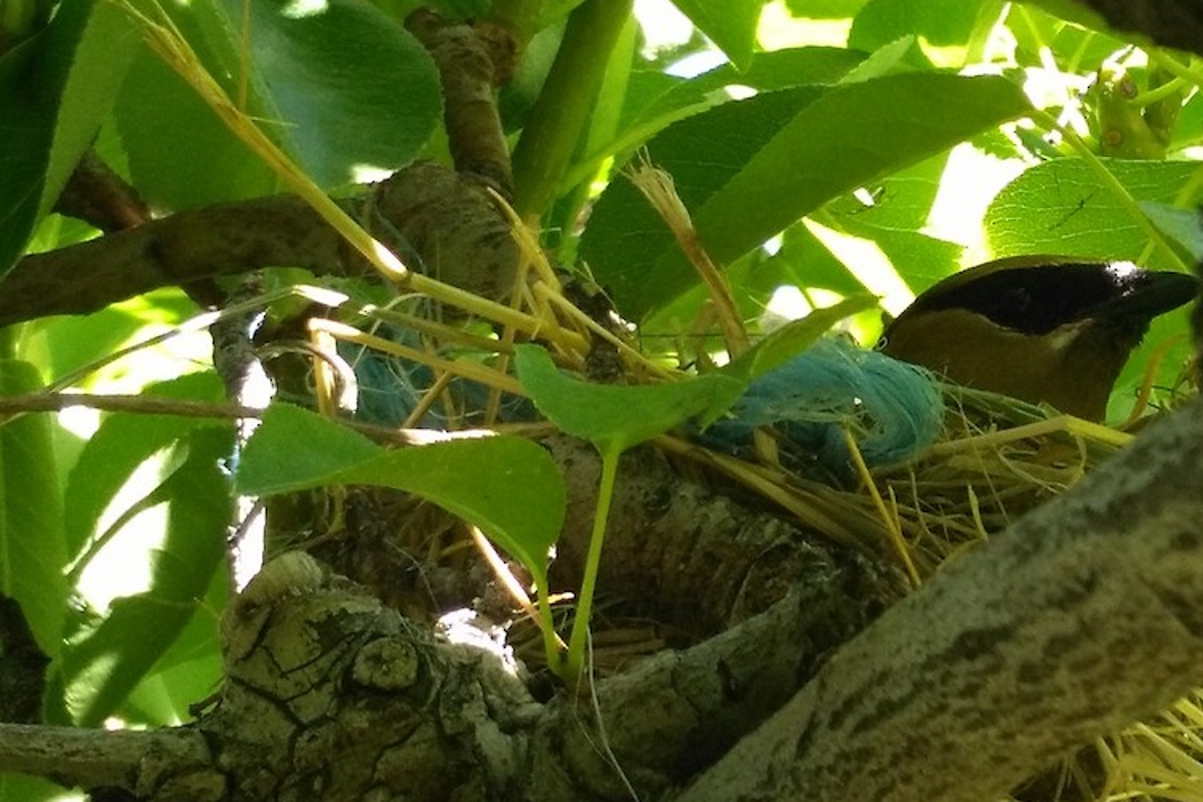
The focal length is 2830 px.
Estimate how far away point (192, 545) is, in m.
0.605
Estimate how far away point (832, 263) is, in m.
0.661
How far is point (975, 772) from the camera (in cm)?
37.4
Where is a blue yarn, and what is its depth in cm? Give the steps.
Position in the image: (837, 407)
Edge pixels: (701, 434), (941, 404)
Size in pixels = √((941 - 701)² + (434 - 404)²) = 242 px
Physical size ≈ 4.4 cm
Distance from the camera = focal length × physical size / size in pixels = 2830 × 4.4 / 242 = 51.5 cm
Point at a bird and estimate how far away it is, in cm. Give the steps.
Position in the image: (1035, 328)
Edge pixels: (877, 348), (1197, 290)
Size in pixels = √((1197 - 877)² + (348 - 290)²) = 325 px
Physical size ≈ 7.2 cm
Distance from the camera = focal length × physical size / size in pixels = 2830 × 7.2 / 325 = 62.7 cm
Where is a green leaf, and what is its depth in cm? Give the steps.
Position in the image: (779, 167)
Edge pixels: (579, 255), (1002, 79)
Size in pixels = √((1002 - 579)² + (255 - 79)²) = 458 px
Physical size ≈ 8.1 cm
Distance from the camera = focal length × physical size / size in pixels = 2830 × 8.1 / 458 = 50.1 cm
